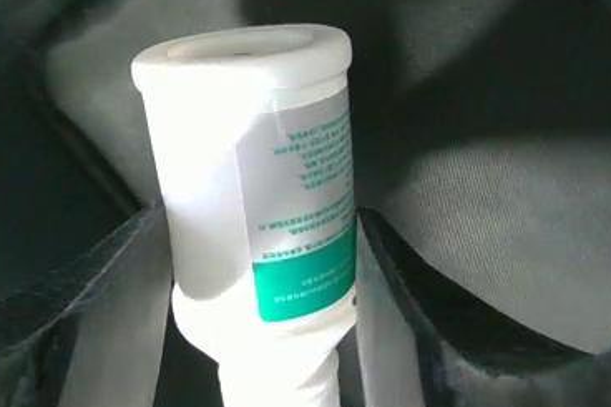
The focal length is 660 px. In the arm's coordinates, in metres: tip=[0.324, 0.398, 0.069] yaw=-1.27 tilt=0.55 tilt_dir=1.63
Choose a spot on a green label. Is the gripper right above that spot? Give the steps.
Green label: pixel (307, 276)
Going straight down, the gripper lands at: (263, 217)
Offset right in the image ≈ 0.018 m
Offset up in the image ≈ 0.004 m
Image right, in the arm's axes = (cos(yaw), sin(yaw)) = (cos(-1.27), sin(-1.27)) = (0.296, -0.955)
Image up, in the arm's axes = (-sin(yaw), cos(yaw)) = (0.955, 0.296)
Move = offset right × image right + offset up × image up = 0.018 × (0.296, -0.955) + 0.004 × (0.955, 0.296) = (0.009, -0.016) m
New position = tip + move = (0.324, 0.398) + (0.009, -0.016) = (0.333, 0.382) m
Length of the move = √(0.009² + (-0.016)²) = 0.018 m
Lined up (within 0.02 m)? 0.018 < 0.02, so yes
